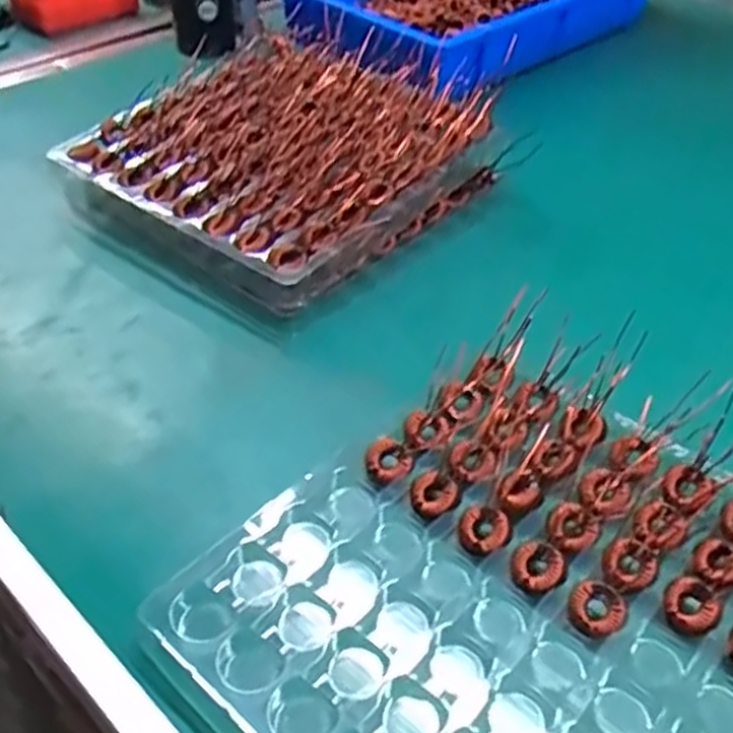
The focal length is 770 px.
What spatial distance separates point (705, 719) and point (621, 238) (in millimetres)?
379

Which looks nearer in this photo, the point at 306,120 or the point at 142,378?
the point at 142,378

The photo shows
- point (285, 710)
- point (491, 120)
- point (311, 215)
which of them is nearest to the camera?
point (285, 710)

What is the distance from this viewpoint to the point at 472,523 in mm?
414

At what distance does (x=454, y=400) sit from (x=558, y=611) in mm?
145

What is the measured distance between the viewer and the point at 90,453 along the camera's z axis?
457 millimetres

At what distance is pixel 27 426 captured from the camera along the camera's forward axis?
1.519 ft

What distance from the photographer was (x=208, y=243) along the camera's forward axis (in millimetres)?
572

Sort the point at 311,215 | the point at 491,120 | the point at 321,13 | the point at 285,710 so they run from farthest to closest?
1. the point at 321,13
2. the point at 491,120
3. the point at 311,215
4. the point at 285,710

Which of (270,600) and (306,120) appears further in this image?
(306,120)

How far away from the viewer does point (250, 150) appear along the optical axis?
0.63m

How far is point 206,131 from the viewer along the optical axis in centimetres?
66.0

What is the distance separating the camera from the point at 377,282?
586mm

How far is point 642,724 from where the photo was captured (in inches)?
13.68

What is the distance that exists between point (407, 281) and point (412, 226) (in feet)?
0.19

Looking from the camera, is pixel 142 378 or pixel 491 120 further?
pixel 491 120

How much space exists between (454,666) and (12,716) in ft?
1.22

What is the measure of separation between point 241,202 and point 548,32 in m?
0.52

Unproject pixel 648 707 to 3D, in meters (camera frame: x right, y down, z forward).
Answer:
(0.130, 0.157, 0.353)

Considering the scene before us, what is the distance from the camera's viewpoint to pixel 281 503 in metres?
0.41

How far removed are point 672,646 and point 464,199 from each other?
422 mm

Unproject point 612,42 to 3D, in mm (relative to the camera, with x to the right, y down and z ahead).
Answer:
(310, -409, 964)

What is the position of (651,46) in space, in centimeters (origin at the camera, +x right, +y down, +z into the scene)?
(35.8, -40.2, 96.2)
